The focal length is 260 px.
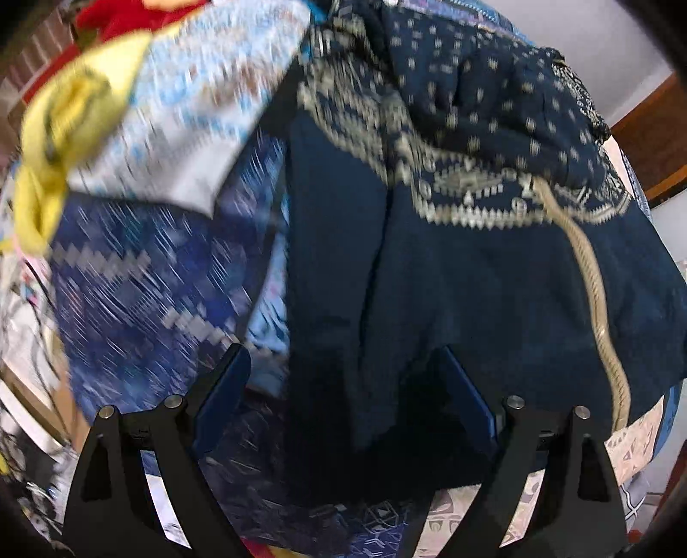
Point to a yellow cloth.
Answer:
[64,128]

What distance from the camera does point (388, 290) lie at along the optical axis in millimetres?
128

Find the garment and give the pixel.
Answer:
(472, 291)

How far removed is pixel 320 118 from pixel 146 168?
0.10m

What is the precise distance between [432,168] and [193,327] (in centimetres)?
17.9

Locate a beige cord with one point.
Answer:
[588,274]

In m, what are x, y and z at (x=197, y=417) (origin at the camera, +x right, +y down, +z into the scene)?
(-0.043, 0.041, 0.061)

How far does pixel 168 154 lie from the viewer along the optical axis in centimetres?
9.4

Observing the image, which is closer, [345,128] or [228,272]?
[228,272]

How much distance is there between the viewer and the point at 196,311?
112 mm

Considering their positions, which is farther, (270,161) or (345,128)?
(345,128)

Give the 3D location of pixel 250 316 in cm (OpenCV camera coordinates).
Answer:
(-4.4, 1.8, 11.8)

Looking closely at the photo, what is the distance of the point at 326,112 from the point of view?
0.14 m

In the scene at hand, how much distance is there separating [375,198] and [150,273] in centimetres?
12.6

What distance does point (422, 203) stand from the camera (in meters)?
0.15

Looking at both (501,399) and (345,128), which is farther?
(345,128)

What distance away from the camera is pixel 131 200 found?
9.1 centimetres

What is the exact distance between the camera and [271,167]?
4.91 inches

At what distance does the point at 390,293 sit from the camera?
128 millimetres

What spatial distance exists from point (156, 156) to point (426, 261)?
146mm
